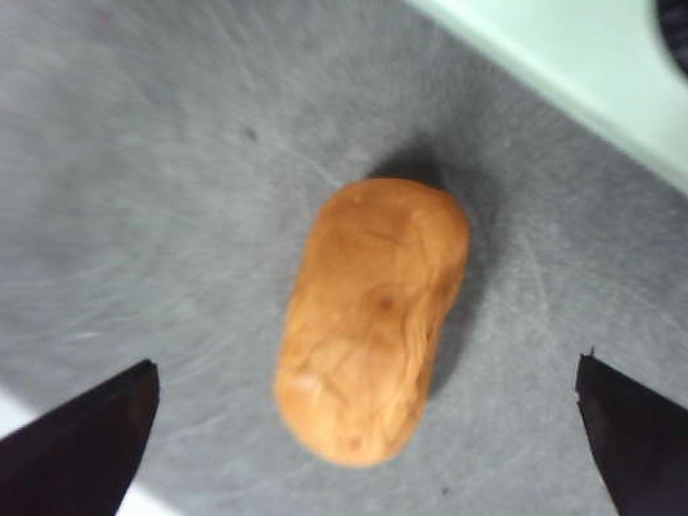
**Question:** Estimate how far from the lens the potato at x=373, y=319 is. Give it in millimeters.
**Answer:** 164 millimeters

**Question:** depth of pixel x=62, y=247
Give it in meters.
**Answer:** 0.229 meters

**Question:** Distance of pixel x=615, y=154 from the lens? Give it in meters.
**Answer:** 0.191 meters

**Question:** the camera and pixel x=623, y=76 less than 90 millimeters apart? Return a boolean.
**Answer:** false

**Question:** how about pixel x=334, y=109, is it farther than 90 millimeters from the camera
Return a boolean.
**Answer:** true

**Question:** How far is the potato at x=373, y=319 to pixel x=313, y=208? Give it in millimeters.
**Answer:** 61 millimeters

